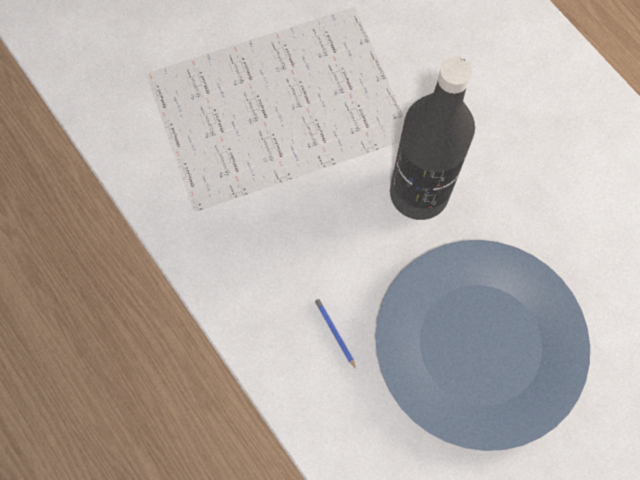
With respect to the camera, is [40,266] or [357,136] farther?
[40,266]

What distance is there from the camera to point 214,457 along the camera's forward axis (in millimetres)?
1702

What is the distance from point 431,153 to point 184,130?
36.7 cm

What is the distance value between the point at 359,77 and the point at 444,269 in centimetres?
28.7

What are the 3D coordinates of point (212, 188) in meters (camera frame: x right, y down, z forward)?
(-0.136, -0.065, 1.114)

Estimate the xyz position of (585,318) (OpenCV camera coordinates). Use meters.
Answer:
(0.320, 0.094, 1.063)

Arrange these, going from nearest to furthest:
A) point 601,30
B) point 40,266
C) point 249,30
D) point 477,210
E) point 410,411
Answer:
point 410,411 → point 477,210 → point 249,30 → point 40,266 → point 601,30

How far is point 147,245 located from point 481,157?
437mm

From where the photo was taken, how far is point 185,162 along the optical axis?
1.13m

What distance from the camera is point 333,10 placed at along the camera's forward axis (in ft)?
3.94

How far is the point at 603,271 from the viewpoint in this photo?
108.3 centimetres

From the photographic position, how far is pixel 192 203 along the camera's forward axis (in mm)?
1108

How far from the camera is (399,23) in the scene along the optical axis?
1196 millimetres

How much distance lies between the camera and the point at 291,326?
105.7 centimetres

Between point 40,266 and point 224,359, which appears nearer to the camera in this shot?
point 224,359

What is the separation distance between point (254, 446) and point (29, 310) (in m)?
0.54

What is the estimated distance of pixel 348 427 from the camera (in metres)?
1.02
